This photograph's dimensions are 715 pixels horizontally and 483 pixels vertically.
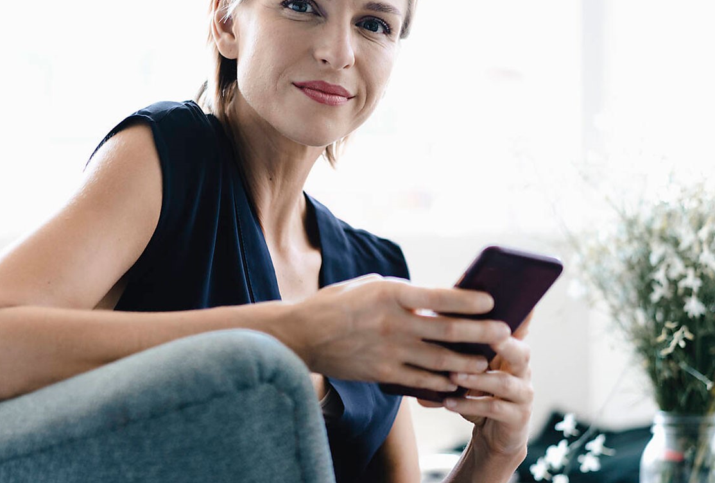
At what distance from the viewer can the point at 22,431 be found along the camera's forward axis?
2.02 ft

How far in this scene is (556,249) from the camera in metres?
3.72

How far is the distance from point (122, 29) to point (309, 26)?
2.92 m

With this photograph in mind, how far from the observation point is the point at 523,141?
3.80 metres

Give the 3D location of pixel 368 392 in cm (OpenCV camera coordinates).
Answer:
(1, 16, 113)

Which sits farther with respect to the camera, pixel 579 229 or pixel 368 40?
pixel 579 229

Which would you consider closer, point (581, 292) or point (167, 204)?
point (167, 204)

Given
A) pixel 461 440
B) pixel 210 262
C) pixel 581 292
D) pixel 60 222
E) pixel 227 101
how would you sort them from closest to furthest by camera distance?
1. pixel 60 222
2. pixel 210 262
3. pixel 227 101
4. pixel 581 292
5. pixel 461 440

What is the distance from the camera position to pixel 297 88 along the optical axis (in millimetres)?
1178

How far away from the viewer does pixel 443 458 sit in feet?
8.75

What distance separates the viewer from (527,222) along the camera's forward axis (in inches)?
157

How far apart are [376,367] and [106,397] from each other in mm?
240

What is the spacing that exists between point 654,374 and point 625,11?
2.85 m

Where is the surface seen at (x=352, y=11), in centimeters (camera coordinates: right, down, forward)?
(-1, -26, 119)

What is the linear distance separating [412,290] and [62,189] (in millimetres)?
3191

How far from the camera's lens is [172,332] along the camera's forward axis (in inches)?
29.4

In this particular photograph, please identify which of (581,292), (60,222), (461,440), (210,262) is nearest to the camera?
(60,222)

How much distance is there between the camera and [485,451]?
1053 mm

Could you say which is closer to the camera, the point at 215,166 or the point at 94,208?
the point at 94,208

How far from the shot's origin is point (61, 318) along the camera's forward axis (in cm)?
74

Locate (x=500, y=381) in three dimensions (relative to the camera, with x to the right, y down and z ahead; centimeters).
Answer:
(12, 12, 90)

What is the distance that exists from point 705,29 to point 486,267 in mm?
3203

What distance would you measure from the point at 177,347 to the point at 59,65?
3503mm
